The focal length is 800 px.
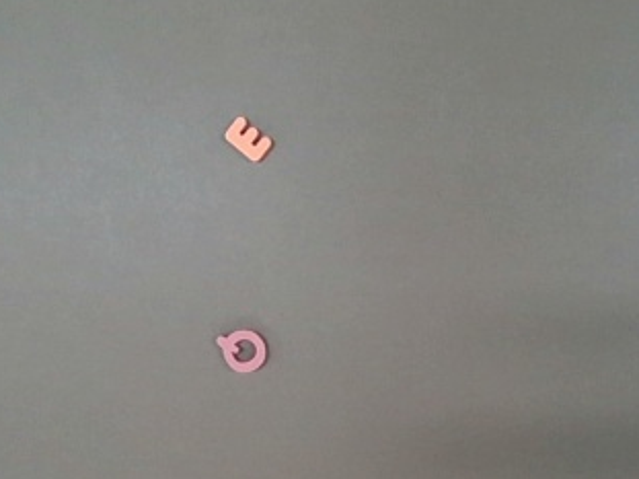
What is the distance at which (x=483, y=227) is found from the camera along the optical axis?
1.947ft

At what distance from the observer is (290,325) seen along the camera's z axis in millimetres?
602

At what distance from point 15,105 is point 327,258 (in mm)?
262

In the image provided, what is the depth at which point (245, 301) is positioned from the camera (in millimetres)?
604

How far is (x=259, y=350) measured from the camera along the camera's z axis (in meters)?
0.599

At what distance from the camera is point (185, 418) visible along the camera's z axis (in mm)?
607

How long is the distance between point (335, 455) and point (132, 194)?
9.92 inches

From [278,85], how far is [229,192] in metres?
0.086

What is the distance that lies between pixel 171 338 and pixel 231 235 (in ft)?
0.300

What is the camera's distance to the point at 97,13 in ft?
2.003

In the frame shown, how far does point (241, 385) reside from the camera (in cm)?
60.4

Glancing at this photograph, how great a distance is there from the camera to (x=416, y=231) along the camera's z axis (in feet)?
1.957

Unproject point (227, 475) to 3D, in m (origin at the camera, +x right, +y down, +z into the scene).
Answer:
(-0.072, 0.185, 0.604)

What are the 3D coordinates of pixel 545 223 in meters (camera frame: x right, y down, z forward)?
(0.165, -0.011, 0.591)

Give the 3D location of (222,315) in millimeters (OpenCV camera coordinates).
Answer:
(-74, 59, 605)

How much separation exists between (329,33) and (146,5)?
0.136 meters

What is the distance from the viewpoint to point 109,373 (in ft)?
2.002

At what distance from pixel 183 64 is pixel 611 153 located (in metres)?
0.317
